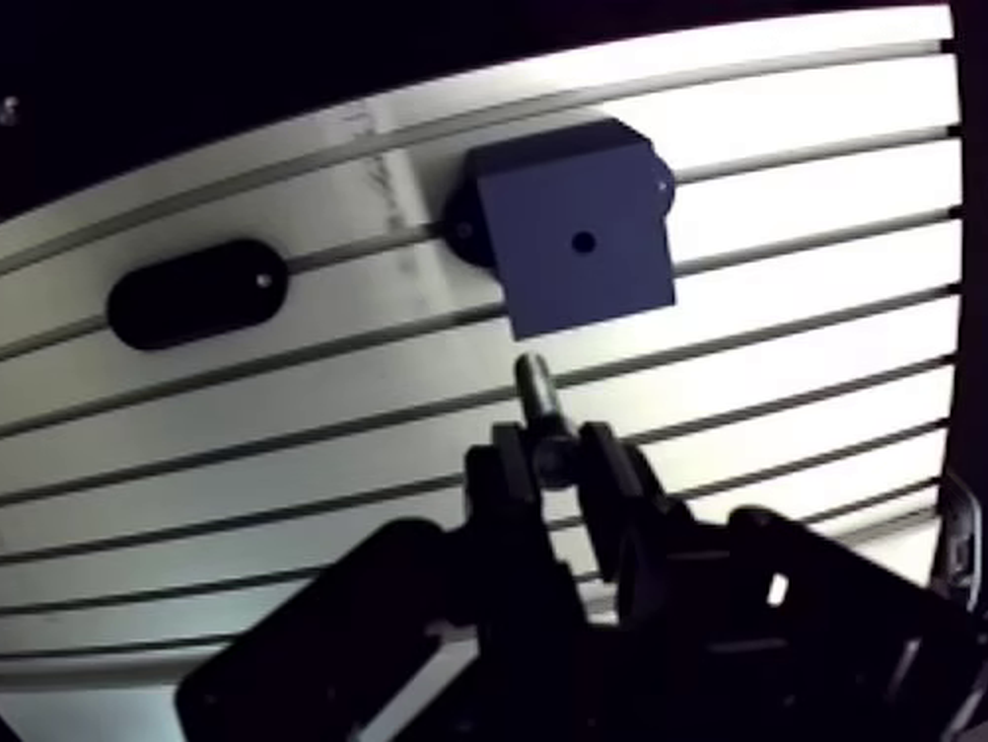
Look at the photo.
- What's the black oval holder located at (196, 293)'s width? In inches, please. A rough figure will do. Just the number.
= 2
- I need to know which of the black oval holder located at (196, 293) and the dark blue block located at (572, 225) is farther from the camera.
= black oval holder
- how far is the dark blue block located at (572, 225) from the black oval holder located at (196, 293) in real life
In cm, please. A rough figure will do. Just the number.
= 19
